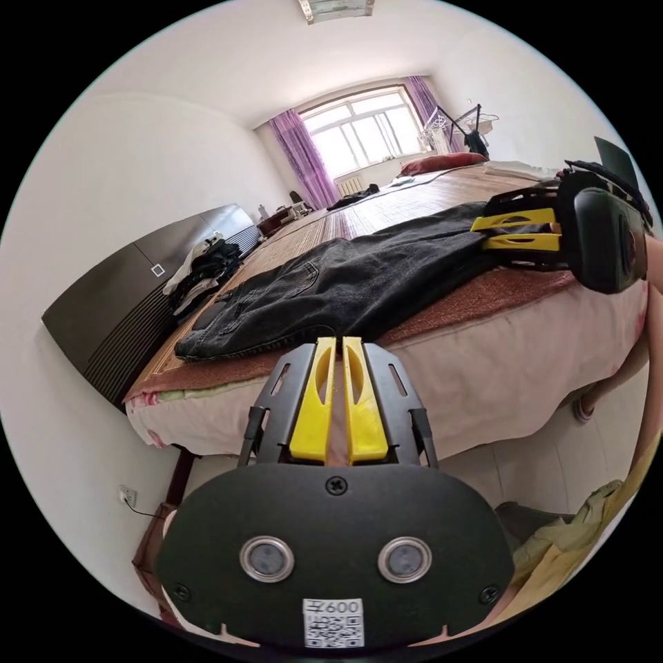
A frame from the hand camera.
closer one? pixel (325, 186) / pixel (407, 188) pixel (407, 188)
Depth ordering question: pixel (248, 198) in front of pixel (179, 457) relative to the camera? no
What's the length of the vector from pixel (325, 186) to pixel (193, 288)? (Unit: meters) 5.14 m
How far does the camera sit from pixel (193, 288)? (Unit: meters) 1.11 m
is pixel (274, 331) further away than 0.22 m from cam yes
